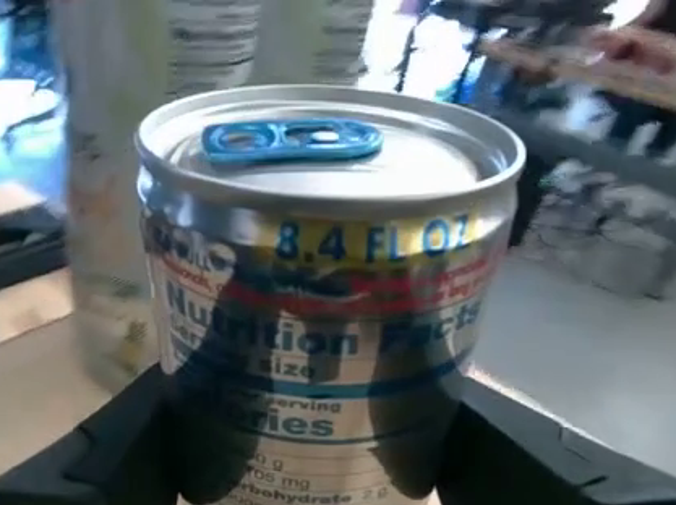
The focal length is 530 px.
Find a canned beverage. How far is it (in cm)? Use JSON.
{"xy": [328, 191], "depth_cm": 5.8}
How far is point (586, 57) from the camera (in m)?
2.322
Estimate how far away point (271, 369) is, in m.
0.065
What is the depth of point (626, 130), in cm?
247.8
